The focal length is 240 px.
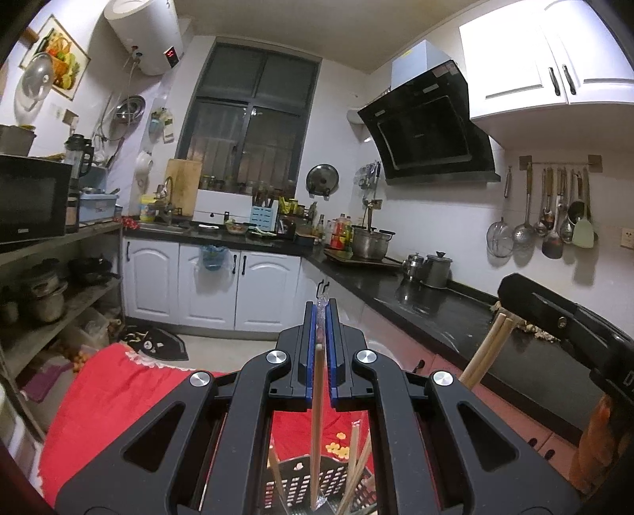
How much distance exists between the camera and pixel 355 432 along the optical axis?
0.226 meters

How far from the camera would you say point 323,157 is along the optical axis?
2142 mm

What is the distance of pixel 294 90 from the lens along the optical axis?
80.59 inches

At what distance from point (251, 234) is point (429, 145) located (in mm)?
1420

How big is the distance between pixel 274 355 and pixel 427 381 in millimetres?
53

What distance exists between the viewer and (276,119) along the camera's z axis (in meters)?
2.066

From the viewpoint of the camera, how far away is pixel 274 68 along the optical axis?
1.948 metres

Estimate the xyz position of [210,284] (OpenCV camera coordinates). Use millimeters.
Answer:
(-697, 211, 1496)

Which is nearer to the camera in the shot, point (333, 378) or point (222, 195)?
point (333, 378)

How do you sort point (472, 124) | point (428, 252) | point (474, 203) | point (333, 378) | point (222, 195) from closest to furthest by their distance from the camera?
point (333, 378), point (472, 124), point (474, 203), point (428, 252), point (222, 195)

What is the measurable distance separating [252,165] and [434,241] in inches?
65.33

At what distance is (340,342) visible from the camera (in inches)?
3.40

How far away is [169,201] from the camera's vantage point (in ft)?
5.485

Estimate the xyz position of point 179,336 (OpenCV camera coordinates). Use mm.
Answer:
(-966, 595, 1453)

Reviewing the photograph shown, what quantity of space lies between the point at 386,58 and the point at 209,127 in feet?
6.093

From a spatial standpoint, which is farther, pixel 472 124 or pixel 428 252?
pixel 428 252

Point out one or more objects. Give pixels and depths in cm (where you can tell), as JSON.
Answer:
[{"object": "black basket", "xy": [293, 483]}, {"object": "red cloth", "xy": [119, 396]}, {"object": "black counter", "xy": [476, 329], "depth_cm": 59.2}, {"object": "wrapped chopstick", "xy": [317, 416]}]

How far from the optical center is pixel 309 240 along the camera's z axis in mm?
1928
